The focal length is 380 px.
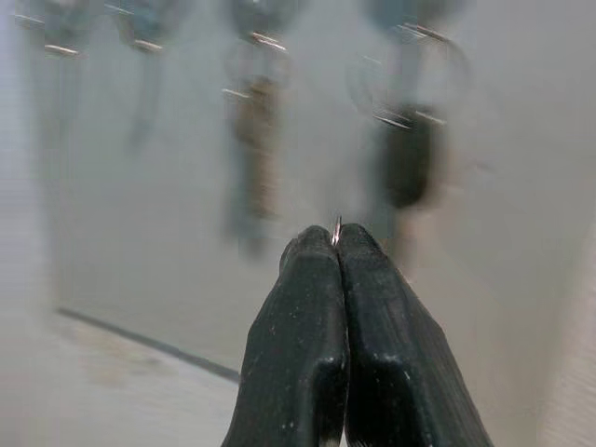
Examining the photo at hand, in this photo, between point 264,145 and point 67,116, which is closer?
point 264,145

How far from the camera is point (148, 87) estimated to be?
0.174 meters

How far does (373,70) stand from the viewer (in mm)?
129

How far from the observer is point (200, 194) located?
6.90 inches

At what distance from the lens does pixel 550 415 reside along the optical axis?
13.7 cm

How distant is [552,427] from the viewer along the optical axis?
138 millimetres

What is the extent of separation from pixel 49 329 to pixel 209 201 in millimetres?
183

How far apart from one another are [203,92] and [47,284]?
0.185 meters

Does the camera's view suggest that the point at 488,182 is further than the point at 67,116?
No

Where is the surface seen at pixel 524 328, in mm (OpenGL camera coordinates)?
(80, -39, -131)

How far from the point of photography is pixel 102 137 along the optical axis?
19.4cm

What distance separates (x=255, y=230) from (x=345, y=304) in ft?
0.339

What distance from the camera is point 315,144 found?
0.478 ft

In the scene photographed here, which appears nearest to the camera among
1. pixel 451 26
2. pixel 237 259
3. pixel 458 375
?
pixel 458 375

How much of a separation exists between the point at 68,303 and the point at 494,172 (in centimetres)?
25.9

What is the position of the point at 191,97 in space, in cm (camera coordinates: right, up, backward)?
(-4.7, 5.3, -16.5)

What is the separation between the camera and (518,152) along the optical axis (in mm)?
118

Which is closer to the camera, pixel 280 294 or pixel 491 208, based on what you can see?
pixel 280 294

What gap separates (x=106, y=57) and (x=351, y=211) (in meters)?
0.141

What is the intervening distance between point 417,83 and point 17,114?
22.8 centimetres

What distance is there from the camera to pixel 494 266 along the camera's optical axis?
12.9 cm

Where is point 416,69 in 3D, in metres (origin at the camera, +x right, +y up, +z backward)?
(0.039, 0.049, -0.123)

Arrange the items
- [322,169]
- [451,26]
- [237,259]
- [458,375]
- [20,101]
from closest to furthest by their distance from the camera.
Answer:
[458,375], [451,26], [322,169], [237,259], [20,101]
